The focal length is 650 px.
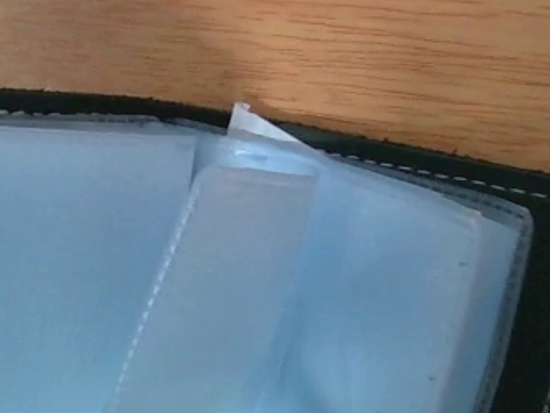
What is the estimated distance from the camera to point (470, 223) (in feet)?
0.276

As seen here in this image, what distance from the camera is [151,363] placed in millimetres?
98

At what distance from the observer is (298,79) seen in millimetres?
115

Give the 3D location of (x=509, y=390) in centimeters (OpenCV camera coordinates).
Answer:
(3.9, 3.1, 10.7)

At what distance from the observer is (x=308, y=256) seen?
103 mm

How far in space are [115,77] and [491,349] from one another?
8.5 centimetres

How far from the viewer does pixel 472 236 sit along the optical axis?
84mm

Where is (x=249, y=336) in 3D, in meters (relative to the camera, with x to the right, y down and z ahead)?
(-0.004, 0.021, 0.104)

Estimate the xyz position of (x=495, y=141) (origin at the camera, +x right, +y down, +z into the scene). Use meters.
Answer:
(0.035, -0.010, 0.106)

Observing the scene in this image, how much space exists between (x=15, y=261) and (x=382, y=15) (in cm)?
6.9

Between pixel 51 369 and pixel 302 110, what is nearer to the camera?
pixel 51 369

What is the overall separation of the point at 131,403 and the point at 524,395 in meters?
0.065

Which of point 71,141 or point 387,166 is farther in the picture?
point 387,166

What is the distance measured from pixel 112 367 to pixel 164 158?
0.034m

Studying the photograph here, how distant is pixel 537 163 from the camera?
4.10 inches

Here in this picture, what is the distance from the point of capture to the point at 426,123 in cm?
10.9

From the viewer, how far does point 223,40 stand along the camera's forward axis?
0.119 metres

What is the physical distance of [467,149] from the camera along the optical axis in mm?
107

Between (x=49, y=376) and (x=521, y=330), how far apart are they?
75 millimetres

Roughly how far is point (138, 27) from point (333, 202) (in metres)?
0.054

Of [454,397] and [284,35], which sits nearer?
[454,397]
